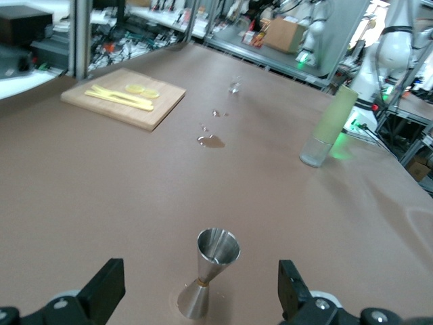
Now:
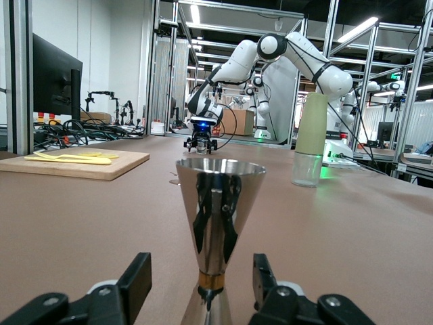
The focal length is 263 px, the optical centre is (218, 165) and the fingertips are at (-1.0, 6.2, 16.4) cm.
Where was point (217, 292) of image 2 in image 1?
[205, 286]
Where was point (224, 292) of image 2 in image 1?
[208, 286]
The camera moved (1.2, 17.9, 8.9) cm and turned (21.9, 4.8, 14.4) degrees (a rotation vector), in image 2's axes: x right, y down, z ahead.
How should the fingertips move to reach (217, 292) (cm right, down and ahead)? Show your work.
Match in image 1: (205, 286)
Lens distortion: small
Without the rotation = (205, 286) rotated by (-21.9, -4.8, -14.4) degrees = (231, 445)
Parallax in y = 445 - 292 = 153 px
Pixels from centre = 445 - 165 = 280 px
Depth = (focal length · move down - pixels from centre · move ahead) / parallax = (263 · 17.9 - 280 · 8.9) / 153 = (4707.7 - 2492) / 153 = 2215.7 / 153 = 14.5 cm
Right of the camera = (x - centre x) · depth / focal length = (217 - 218) · 14.5 / 263 = -0.1 cm
Down from the camera = (y - centre y) · depth / focal length = (292 - 165) · 14.5 / 263 = 7.0 cm
Offset = (right, down, depth) - fingertips = (-0.1, 7.0, 14.5) - (-1.0, 6.2, 16.4) = (0.9, 0.8, -1.9) cm
Would the fingertips close on that exact spot? yes
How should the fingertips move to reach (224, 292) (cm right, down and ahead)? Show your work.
Match in image 1: (208, 286)
Lens distortion: small
Without the rotation = (208, 286) rotated by (-21.9, -4.8, -14.4) degrees = (235, 444)
Parallax in y = 444 - 292 = 152 px
Pixels from centre = 444 - 165 = 279 px
Depth = (focal length · move down - pixels from centre · move ahead) / parallax = (263 · 17.9 - 279 · 8.9) / 152 = (4707.7 - 2483.1) / 152 = 2224.6 / 152 = 14.6 cm
Right of the camera = (x - centre x) · depth / focal length = (224 - 218) · 14.6 / 263 = 0.3 cm
Down from the camera = (y - centre y) · depth / focal length = (292 - 165) · 14.6 / 263 = 7.1 cm
Offset = (right, down, depth) - fingertips = (0.3, 7.1, 14.6) - (-1.0, 6.2, 16.4) = (1.3, 0.9, -1.8) cm
Would the fingertips close on that exact spot? yes
